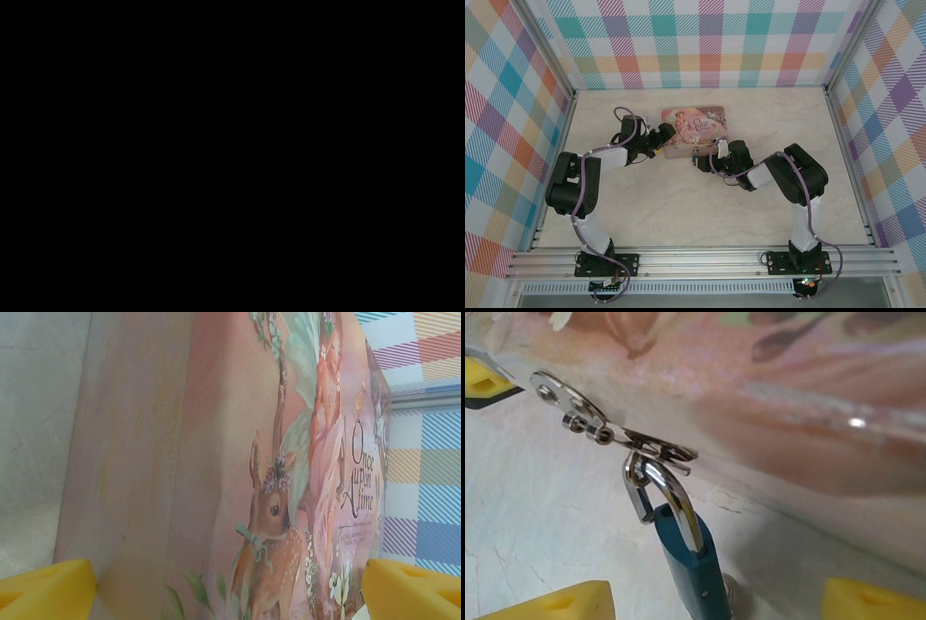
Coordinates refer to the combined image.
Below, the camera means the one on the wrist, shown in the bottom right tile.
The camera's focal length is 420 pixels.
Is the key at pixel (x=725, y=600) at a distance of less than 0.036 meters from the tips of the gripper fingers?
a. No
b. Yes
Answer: b
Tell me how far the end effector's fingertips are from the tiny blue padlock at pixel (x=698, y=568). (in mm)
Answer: 10 millimeters
